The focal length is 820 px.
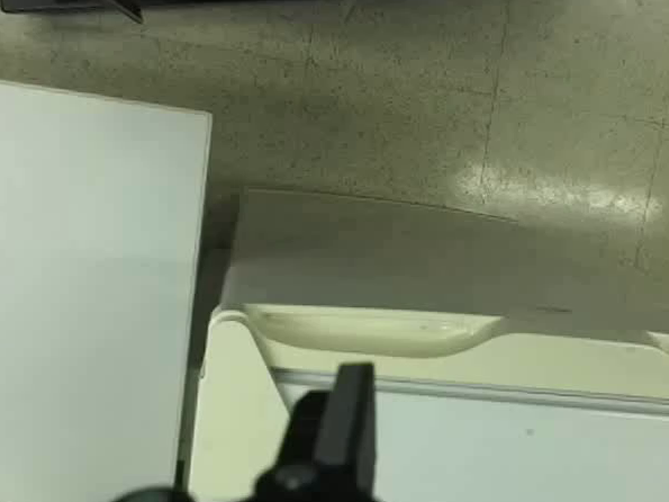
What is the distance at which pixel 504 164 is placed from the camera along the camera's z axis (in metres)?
1.430

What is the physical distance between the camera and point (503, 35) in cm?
140.0

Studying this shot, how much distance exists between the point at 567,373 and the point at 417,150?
0.930 m

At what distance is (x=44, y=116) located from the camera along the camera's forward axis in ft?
2.097

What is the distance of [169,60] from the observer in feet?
4.521

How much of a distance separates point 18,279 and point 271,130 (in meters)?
0.789

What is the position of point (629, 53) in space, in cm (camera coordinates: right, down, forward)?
(51.6, -34.7, 141.6)

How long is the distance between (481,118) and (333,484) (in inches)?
53.30

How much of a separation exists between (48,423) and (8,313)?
90mm

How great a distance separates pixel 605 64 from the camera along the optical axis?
1.417m

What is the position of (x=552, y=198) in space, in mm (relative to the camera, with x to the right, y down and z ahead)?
(390, -94, 1444)

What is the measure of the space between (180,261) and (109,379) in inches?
4.26

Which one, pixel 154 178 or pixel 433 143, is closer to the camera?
pixel 154 178

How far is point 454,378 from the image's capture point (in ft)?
1.721

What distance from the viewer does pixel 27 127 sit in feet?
2.098

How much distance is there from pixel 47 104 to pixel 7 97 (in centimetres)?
2.7

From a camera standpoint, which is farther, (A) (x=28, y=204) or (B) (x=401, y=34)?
(B) (x=401, y=34)

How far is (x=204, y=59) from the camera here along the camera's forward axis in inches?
54.36

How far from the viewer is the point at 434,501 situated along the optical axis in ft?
1.764

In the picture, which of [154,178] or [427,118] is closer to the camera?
[154,178]

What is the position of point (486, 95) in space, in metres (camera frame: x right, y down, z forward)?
(0.262, -0.267, 1.412)
